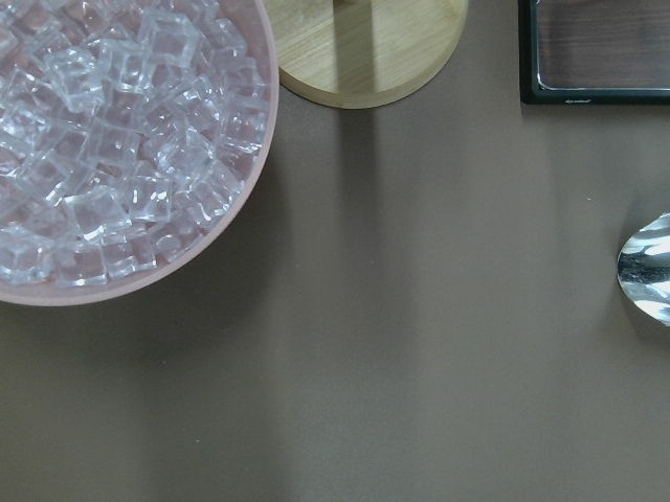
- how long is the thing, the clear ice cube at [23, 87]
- About 3.0cm
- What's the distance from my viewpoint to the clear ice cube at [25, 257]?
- About 23.8cm
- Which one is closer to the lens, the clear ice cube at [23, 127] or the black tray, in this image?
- The clear ice cube
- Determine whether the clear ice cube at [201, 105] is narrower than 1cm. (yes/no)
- No
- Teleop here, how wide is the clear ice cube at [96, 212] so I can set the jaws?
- About 2.6cm
